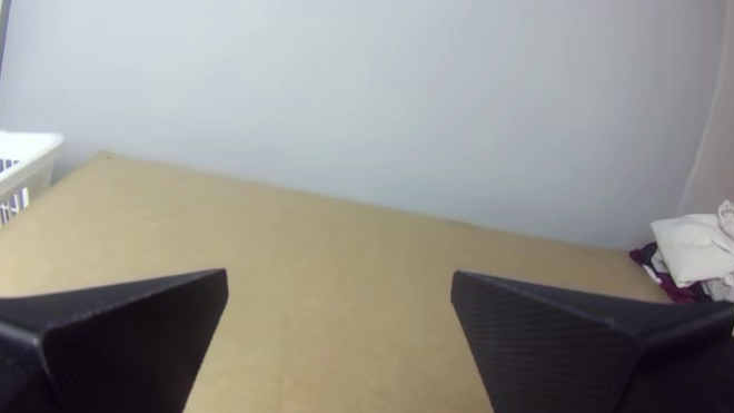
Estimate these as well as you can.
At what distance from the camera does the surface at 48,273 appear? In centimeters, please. approximately 23.5 cm
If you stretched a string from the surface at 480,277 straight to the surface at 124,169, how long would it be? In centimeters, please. approximately 51.8 cm
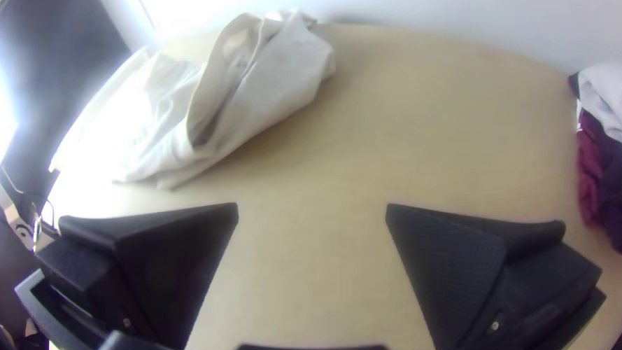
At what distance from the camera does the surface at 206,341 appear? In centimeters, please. approximately 16.6 cm
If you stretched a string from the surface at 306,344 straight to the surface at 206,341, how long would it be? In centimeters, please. approximately 9.3 cm
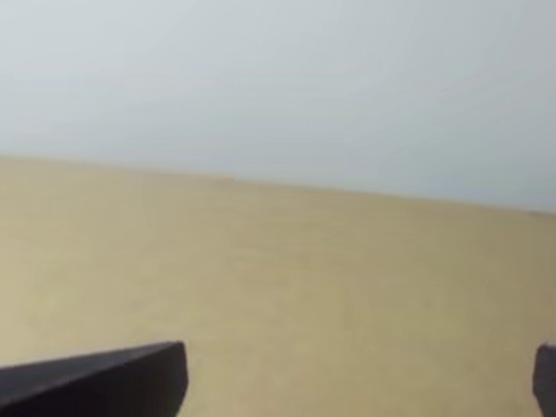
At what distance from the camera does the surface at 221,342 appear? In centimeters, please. approximately 33.3 cm
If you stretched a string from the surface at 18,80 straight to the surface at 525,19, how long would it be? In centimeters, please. approximately 60.7 cm
